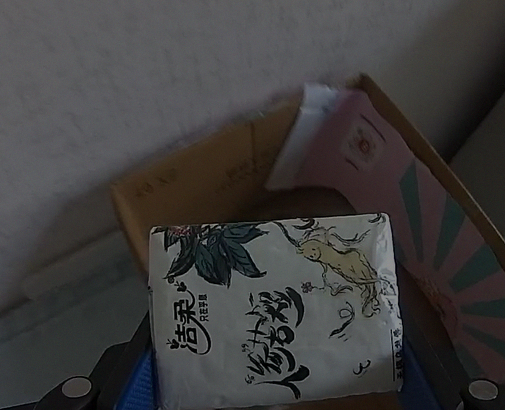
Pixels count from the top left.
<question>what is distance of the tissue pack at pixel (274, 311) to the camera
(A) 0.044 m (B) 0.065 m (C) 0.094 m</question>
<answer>C</answer>
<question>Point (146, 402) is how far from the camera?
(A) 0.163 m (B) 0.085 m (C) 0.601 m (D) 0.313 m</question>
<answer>B</answer>
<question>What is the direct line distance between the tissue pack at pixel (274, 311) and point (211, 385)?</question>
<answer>0.023 m</answer>
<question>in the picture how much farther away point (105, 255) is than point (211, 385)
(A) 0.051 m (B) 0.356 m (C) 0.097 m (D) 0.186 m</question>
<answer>D</answer>
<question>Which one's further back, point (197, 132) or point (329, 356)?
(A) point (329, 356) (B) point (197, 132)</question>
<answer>B</answer>
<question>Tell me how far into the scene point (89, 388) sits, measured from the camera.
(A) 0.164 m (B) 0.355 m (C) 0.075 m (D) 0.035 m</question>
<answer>C</answer>
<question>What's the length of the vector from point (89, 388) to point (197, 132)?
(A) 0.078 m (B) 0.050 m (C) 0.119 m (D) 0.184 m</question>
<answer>D</answer>
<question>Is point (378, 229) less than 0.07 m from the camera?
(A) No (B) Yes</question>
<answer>A</answer>
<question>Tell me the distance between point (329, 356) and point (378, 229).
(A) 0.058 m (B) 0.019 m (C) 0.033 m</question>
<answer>C</answer>
